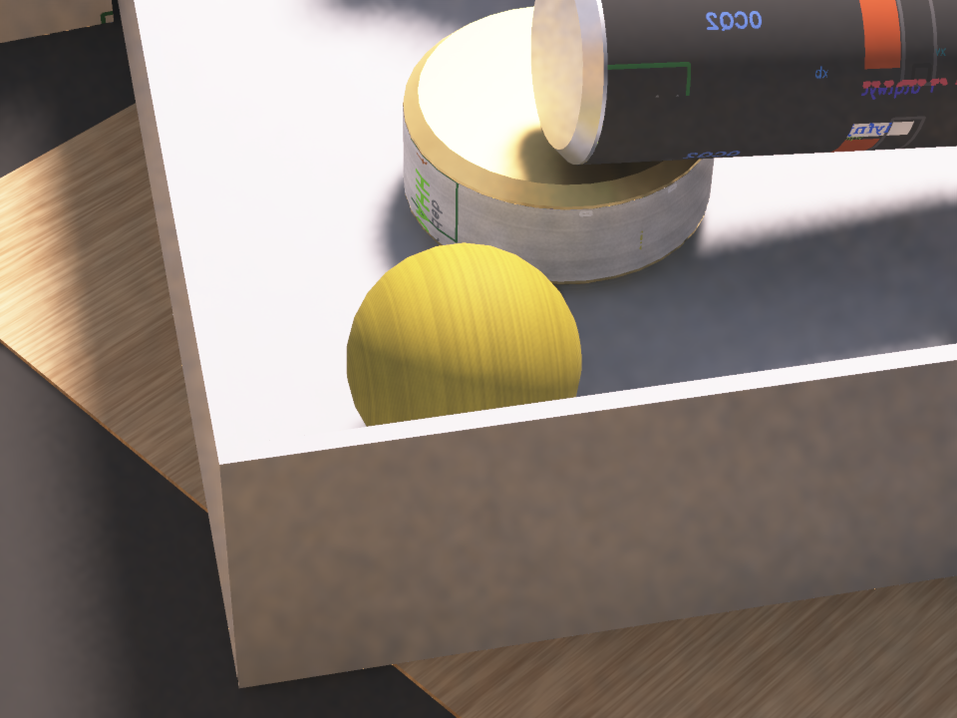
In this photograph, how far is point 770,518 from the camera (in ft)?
1.789

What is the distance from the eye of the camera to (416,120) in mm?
638

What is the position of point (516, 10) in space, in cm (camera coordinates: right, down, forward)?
(1.1, -9.7, 67.0)

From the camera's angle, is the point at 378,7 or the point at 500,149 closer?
the point at 500,149

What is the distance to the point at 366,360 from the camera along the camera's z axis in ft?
1.848

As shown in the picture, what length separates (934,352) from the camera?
52.2cm

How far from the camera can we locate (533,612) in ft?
1.809

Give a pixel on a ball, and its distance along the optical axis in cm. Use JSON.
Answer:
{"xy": [461, 337], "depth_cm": 55.3}

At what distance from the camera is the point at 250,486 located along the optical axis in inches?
19.76

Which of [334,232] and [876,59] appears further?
[334,232]

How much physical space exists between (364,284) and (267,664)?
13.2 centimetres

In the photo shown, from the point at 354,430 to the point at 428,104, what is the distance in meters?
0.160

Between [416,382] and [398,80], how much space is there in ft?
0.566

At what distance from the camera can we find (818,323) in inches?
24.91

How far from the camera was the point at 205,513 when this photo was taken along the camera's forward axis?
0.588m

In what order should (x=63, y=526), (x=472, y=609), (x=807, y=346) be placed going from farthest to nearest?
(x=807, y=346) → (x=63, y=526) → (x=472, y=609)

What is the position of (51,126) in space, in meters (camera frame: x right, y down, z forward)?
(-0.123, -0.067, 0.693)

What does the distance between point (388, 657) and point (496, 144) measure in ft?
0.488
